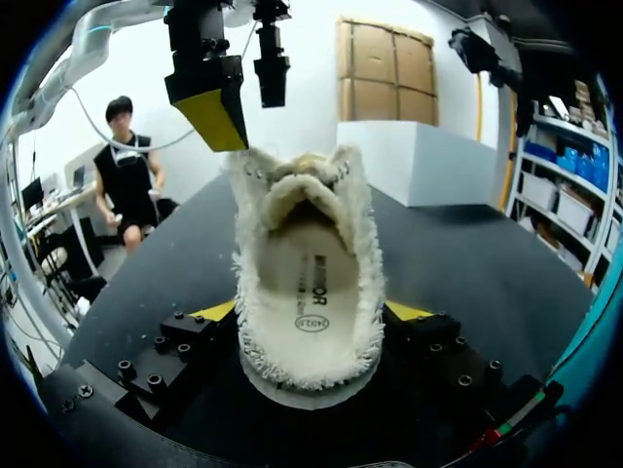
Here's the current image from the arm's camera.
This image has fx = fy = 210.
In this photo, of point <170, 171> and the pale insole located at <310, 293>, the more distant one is point <170, 171>.
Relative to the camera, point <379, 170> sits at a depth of 39.3 cm.
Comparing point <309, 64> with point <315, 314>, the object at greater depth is point <309, 64>.
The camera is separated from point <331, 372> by 6.9 cm.
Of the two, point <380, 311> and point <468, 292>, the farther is point <468, 292>.
